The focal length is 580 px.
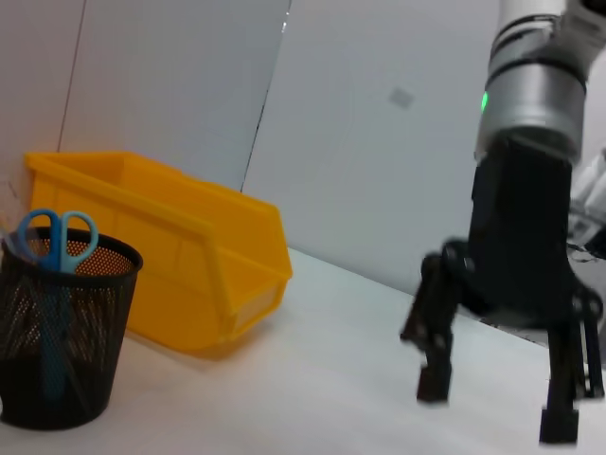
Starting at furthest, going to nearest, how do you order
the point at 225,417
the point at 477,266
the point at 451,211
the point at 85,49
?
the point at 451,211 → the point at 85,49 → the point at 225,417 → the point at 477,266

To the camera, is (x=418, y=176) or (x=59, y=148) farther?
(x=418, y=176)

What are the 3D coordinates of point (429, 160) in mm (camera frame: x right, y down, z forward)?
(187, -98, 817)

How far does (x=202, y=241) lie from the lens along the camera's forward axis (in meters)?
0.448

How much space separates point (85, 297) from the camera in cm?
34.1

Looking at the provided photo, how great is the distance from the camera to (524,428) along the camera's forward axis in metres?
0.537

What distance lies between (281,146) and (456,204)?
27.2 cm

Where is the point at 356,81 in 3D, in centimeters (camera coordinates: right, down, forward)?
(8.6, -21.4, 82.8)

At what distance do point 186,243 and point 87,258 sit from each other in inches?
3.03

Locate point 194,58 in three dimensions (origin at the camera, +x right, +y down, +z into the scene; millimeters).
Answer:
(-118, -199, 670)

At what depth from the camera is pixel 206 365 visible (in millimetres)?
484

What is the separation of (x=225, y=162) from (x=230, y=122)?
0.062 meters

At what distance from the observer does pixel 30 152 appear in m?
0.498

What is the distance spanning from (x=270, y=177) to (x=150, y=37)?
34.4 centimetres

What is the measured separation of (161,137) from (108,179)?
0.101 metres

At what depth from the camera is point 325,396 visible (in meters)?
0.489

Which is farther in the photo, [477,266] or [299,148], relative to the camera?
[299,148]

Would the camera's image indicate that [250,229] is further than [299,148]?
No

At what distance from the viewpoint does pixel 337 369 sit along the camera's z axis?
0.544 metres

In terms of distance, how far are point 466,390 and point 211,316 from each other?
11.09 inches

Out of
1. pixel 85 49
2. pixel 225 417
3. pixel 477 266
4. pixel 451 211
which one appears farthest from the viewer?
pixel 451 211

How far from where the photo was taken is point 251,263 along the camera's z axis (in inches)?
22.67

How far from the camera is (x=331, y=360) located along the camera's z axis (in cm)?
55.9
